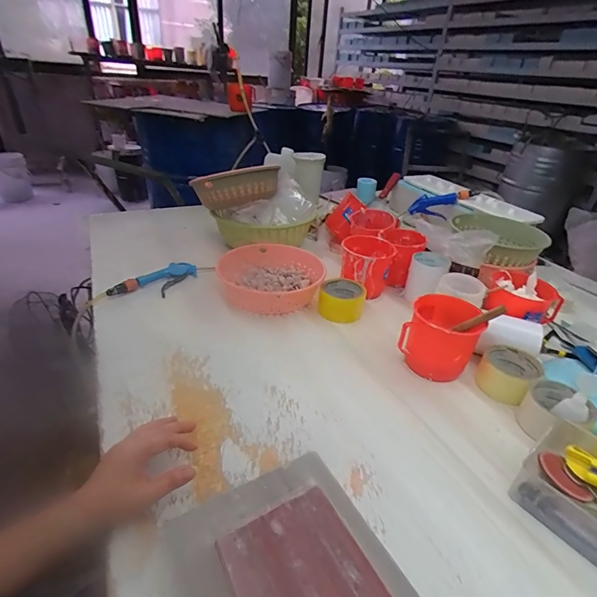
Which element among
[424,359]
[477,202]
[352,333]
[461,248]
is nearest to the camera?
[424,359]

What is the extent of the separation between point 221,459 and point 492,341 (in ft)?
1.60

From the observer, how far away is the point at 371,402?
58.1 cm

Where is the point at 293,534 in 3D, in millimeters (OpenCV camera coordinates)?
(-5, 237, 371)

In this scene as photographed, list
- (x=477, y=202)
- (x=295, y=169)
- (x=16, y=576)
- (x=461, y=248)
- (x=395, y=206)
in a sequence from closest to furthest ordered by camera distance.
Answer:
(x=16, y=576)
(x=461, y=248)
(x=477, y=202)
(x=295, y=169)
(x=395, y=206)

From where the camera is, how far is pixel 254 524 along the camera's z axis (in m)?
0.38

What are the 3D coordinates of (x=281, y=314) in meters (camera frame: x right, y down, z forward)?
(-0.034, 0.033, 0.769)

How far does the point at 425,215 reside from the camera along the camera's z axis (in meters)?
1.19

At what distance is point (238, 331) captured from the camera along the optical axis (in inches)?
27.70

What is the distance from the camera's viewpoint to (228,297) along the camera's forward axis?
748 mm

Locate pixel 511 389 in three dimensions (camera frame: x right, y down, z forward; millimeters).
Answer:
(334, 143, 580)

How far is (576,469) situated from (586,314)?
501 mm

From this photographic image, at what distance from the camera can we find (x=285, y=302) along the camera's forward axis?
764 mm

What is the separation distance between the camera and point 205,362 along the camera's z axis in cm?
62.7

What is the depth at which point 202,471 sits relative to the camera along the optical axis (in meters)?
0.46

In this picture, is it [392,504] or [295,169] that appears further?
[295,169]

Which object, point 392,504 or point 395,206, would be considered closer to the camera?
point 392,504

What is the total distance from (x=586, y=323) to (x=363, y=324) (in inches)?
19.84

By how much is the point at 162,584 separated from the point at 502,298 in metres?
0.68

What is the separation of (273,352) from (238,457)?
207 millimetres

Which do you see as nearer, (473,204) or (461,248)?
(461,248)

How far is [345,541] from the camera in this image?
1.219 ft

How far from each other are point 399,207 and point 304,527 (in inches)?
50.29
